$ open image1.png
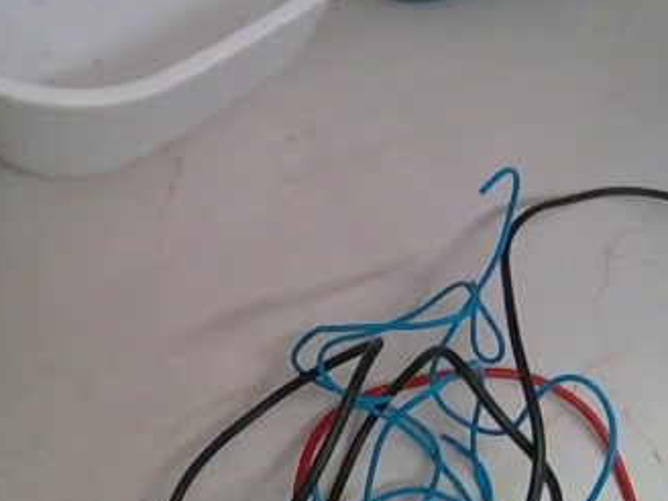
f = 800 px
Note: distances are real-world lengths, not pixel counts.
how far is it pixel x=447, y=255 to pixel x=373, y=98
~6.8 centimetres
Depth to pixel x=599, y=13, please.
~36.7 centimetres
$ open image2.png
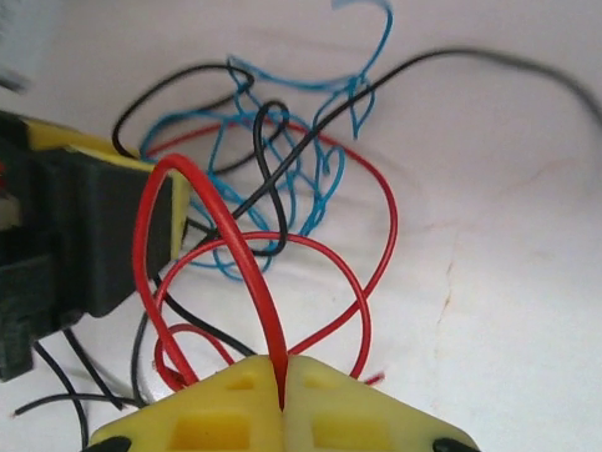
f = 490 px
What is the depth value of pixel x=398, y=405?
~7.5 centimetres
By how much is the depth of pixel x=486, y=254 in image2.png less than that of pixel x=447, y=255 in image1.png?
6.6 centimetres
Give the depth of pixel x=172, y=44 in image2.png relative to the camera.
~25.1 centimetres
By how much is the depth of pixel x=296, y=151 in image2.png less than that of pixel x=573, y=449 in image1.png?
4.7 centimetres
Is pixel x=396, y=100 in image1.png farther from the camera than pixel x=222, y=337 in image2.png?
yes
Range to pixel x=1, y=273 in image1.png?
~24.0 centimetres
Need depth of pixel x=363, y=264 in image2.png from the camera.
~23.3 centimetres
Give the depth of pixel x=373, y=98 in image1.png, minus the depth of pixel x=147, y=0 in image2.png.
5.7 centimetres
